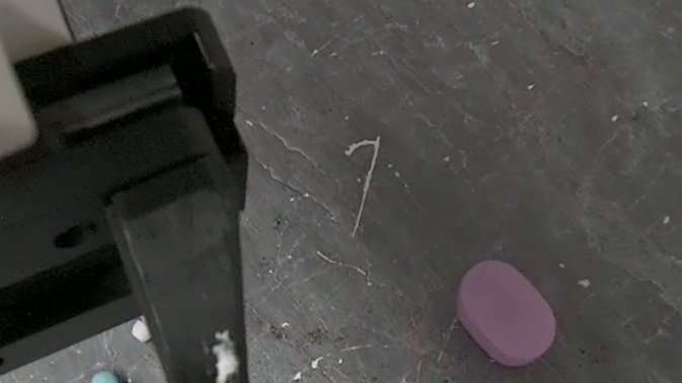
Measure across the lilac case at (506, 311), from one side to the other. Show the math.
Real span ≈ 4.6 cm
Edge pixels: (475, 343), (533, 285)
Span in the image = sqrt((533 - 475)^2 + (343 - 285)^2) = 82 px
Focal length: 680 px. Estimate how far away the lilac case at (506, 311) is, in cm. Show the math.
Distance = focal length * real span / span in the image = 680 * 4.6 / 82 = 38.1 cm
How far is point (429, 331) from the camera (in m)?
0.404
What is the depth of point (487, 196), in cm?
43.1
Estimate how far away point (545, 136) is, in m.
0.445
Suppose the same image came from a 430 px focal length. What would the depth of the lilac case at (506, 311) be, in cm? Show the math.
Distance = focal length * real span / span in the image = 430 * 4.6 / 82 = 24.1 cm
